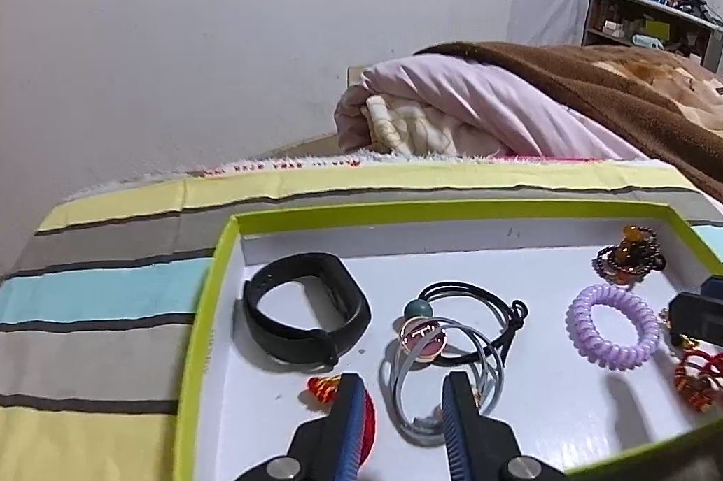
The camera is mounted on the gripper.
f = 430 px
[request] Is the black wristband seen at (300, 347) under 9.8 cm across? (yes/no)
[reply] yes
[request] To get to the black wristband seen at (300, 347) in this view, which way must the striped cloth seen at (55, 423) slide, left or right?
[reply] right
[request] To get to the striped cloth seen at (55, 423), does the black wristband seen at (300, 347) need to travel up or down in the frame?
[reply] down
